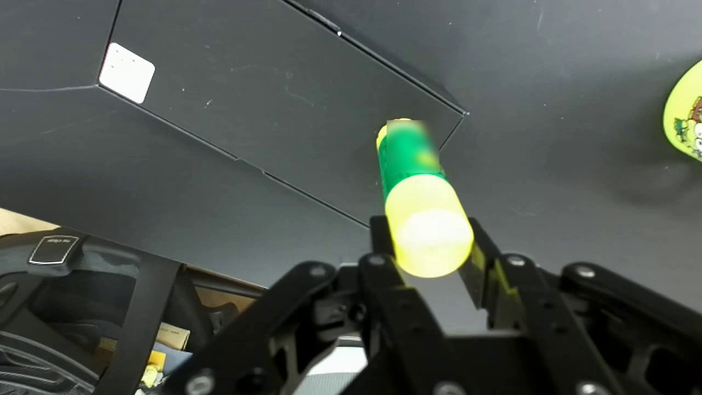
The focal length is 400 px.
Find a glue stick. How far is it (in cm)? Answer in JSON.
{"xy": [428, 220], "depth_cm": 14.5}
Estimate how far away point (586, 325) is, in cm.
11.9
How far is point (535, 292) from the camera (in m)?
0.10
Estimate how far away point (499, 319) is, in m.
0.12
